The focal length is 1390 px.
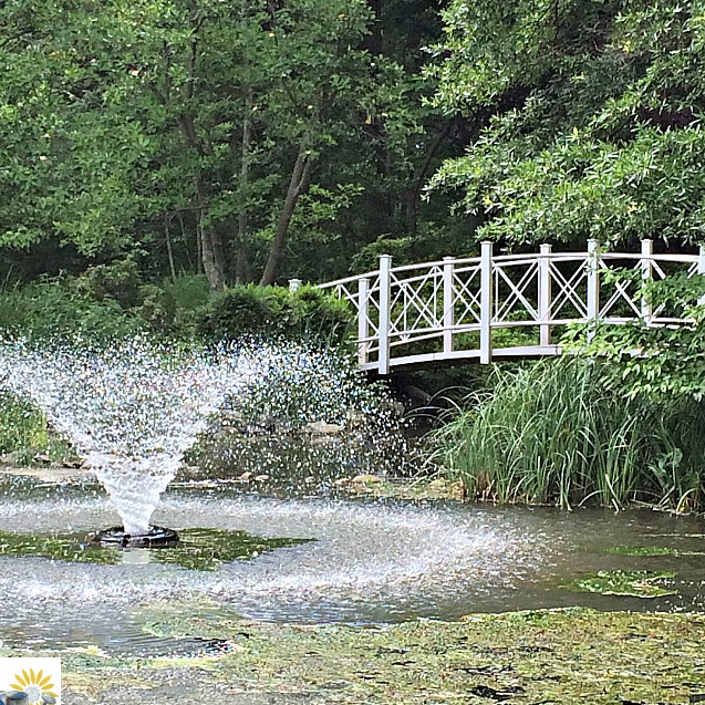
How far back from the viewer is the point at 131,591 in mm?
6838

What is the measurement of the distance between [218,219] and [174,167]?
1331mm

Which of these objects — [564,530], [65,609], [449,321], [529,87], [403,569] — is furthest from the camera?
[529,87]

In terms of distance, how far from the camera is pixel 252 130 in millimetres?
23609

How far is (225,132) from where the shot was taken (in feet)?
72.8

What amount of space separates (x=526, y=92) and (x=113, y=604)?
52.4 feet

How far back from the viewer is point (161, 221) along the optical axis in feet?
81.7

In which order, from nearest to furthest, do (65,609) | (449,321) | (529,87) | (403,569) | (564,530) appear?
(65,609) < (403,569) < (564,530) < (449,321) < (529,87)

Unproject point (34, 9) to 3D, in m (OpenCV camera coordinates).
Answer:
(-4.15, -4.48, 18.17)

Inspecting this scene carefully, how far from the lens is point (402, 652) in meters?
5.57

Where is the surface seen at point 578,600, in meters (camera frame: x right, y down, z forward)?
(1.11, 1.21, 6.78)

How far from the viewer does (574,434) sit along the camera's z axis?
11.0 meters

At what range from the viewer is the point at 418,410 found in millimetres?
18149

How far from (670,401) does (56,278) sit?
37.7ft

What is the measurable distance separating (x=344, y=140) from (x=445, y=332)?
797 centimetres

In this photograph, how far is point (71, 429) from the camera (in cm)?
1464

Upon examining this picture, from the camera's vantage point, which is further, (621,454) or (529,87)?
(529,87)

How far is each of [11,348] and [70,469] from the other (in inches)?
116

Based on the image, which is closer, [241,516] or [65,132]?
[241,516]

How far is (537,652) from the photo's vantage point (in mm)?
5576

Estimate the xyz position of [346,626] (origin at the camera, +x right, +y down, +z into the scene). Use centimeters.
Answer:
(-2, 120, 605)

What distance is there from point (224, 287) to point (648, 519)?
41.8ft
